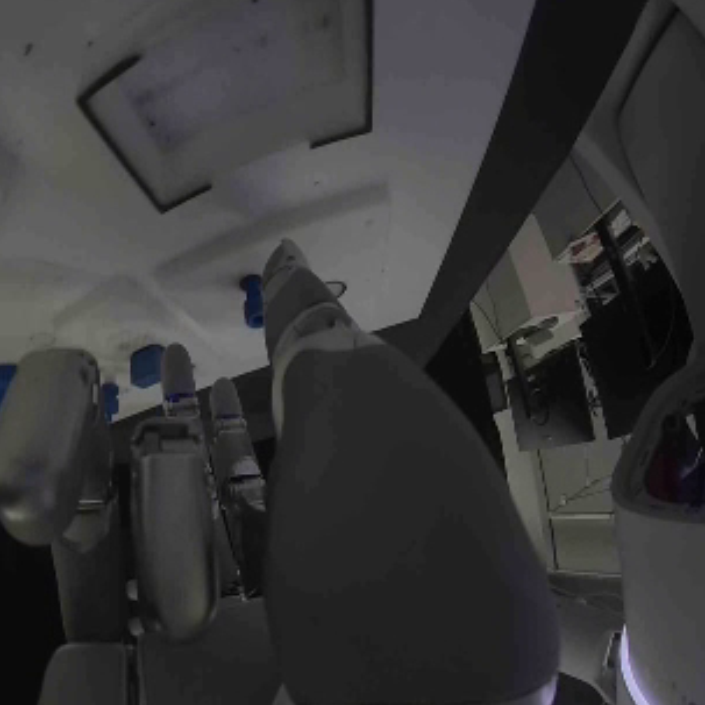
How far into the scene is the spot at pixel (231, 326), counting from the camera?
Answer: 0.188 metres
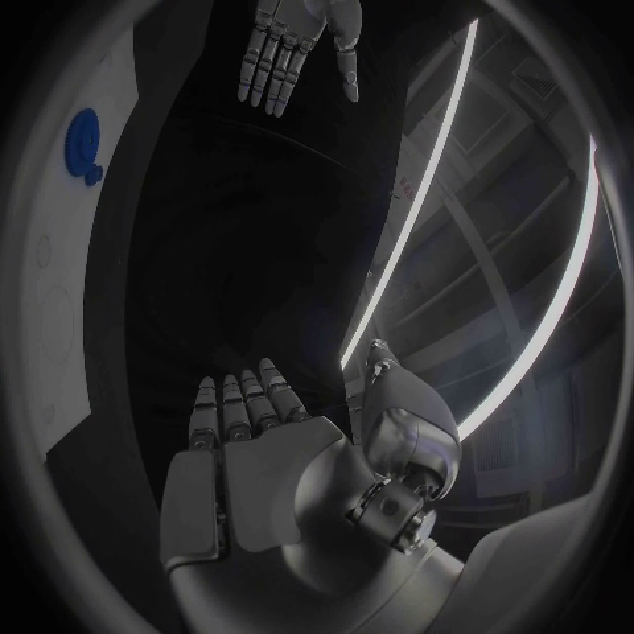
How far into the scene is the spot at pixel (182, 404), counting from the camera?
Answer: 0.681 metres
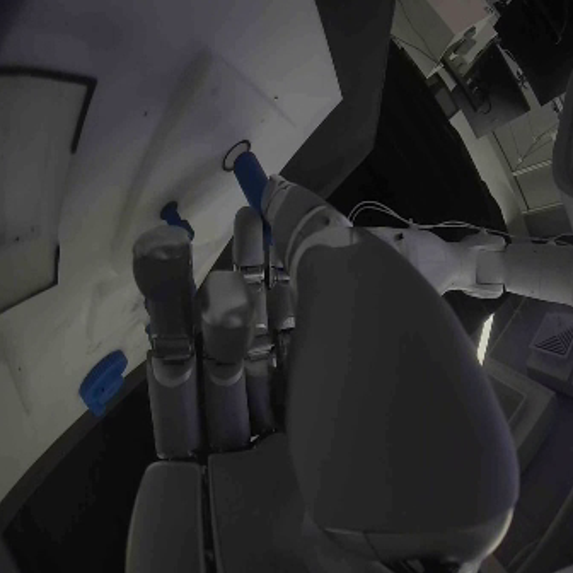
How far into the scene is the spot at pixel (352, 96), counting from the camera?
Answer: 0.217 metres
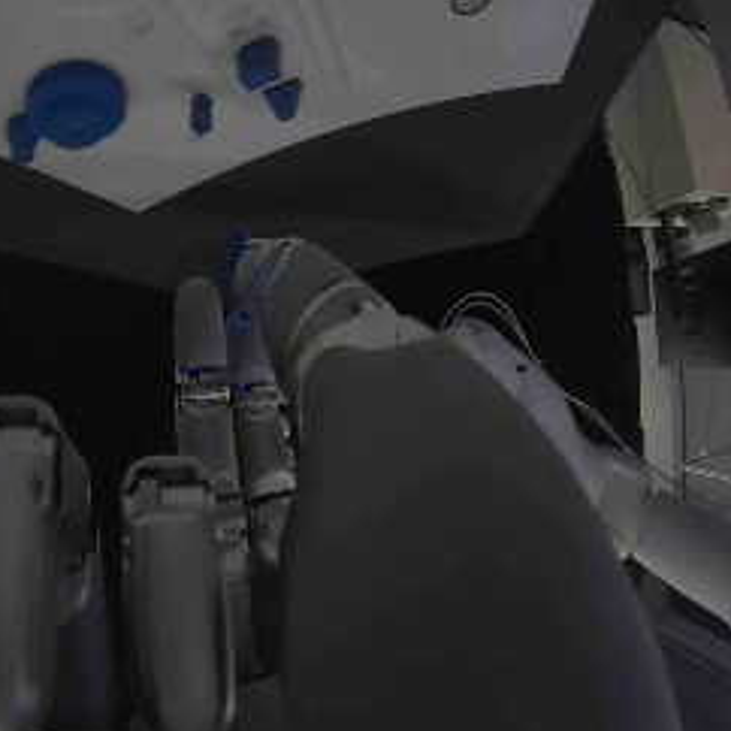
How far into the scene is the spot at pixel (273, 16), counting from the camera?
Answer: 0.186 metres
